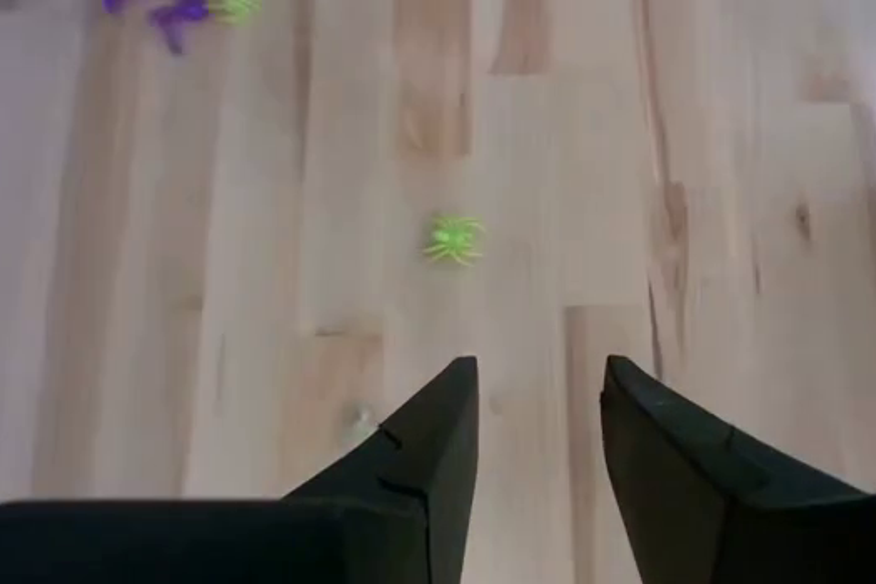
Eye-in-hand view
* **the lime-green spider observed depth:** 27.2 centimeters.
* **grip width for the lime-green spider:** 2.7 centimeters.
